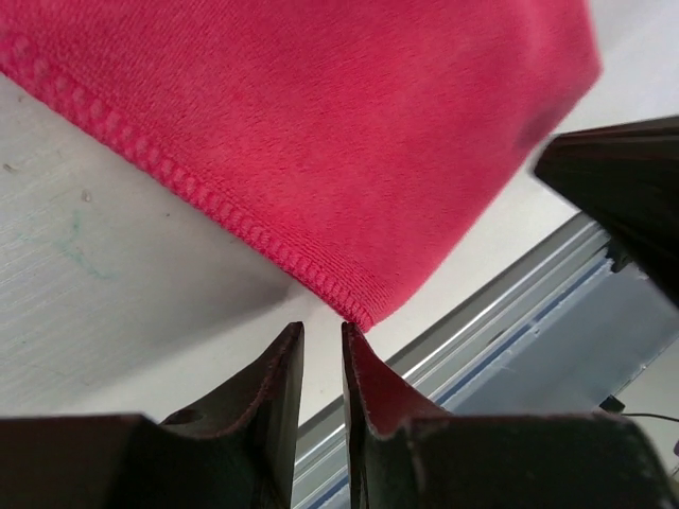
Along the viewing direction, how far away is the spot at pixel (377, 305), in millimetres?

Maybe 149 mm.

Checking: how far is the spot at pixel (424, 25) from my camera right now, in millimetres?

Looks like 118 mm.

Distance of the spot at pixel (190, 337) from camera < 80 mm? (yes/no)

No

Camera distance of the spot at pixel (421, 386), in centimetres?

26.9 cm or so.

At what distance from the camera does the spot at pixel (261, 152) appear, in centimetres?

I'd estimate 10.9 cm.

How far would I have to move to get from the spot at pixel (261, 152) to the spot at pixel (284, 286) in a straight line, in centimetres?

The distance is about 6.3 cm.

